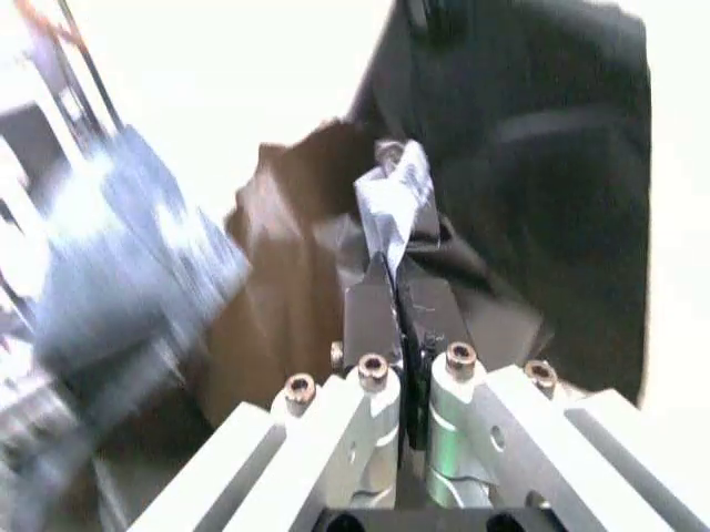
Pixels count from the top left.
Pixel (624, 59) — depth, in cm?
25.8 cm
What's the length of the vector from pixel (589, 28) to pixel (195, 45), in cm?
46.1 cm
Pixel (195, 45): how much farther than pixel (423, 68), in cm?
16.5 cm
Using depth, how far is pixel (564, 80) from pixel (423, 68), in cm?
11.5 cm
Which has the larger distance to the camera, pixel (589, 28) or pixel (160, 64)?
pixel (160, 64)
